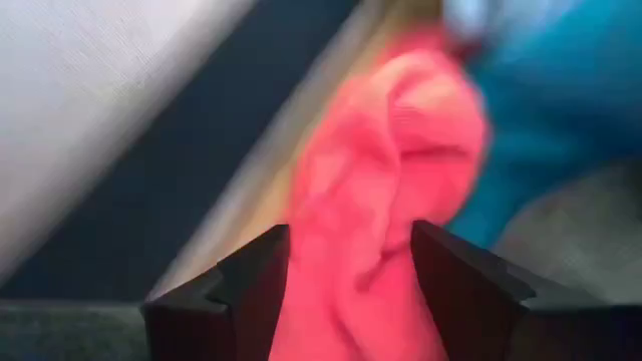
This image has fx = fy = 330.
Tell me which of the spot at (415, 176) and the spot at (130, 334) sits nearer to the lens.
the spot at (130, 334)

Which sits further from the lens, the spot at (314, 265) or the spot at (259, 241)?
the spot at (314, 265)

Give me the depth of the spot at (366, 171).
115 millimetres

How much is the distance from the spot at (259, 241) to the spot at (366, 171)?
47 millimetres

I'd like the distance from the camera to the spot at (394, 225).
113 millimetres

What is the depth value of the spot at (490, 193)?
117 millimetres

